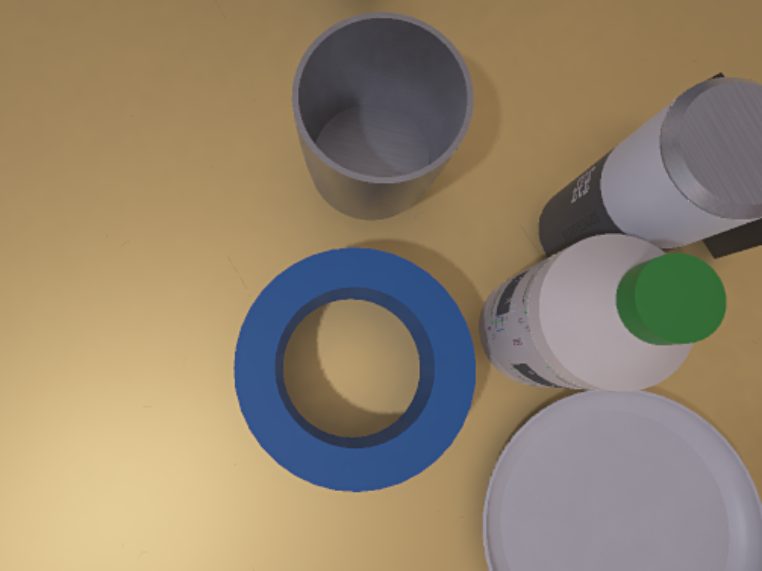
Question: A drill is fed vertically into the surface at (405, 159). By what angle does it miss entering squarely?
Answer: approximately 0°

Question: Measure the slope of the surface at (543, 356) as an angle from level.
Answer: approximately 90°

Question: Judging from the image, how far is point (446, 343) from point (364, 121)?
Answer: approximately 5.6in

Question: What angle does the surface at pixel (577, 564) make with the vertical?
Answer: approximately 90°

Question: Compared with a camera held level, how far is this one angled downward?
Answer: approximately 80°

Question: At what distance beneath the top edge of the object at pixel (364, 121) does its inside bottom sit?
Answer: approximately 3.1in

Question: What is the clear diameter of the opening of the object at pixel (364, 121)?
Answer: approximately 3.0in

